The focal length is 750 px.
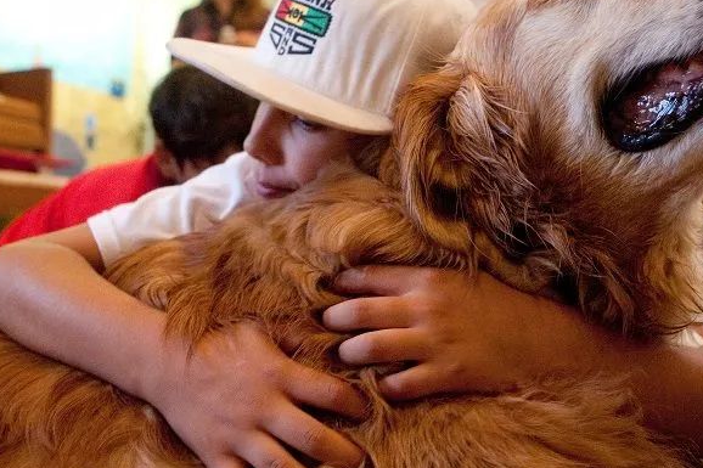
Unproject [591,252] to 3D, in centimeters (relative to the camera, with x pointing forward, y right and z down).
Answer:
(83, 27, 2)

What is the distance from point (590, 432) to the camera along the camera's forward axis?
706mm

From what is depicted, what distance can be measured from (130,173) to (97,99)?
318 centimetres

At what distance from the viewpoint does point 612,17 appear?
86cm

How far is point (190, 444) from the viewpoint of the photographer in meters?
0.75

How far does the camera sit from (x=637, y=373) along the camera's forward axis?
807 millimetres

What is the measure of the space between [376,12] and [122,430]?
0.60 m

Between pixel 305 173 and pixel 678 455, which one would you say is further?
pixel 305 173

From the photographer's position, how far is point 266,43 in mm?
1075

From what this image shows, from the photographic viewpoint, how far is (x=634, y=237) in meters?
0.85

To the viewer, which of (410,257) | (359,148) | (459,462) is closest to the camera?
(459,462)

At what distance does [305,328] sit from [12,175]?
1.72 meters

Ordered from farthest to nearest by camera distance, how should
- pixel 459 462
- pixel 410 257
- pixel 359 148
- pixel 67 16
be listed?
pixel 67 16
pixel 359 148
pixel 410 257
pixel 459 462

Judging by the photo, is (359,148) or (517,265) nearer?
(517,265)

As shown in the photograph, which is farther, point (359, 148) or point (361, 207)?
point (359, 148)

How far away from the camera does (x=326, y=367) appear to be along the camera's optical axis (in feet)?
2.43

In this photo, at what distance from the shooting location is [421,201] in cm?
79

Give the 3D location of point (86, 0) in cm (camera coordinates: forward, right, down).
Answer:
(462, -161, -143)

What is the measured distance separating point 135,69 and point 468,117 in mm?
4629

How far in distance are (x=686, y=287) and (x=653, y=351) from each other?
0.10m

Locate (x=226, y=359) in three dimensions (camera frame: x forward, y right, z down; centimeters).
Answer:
(75, -12, 12)

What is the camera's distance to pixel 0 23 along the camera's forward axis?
12.8ft

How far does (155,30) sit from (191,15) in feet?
8.36
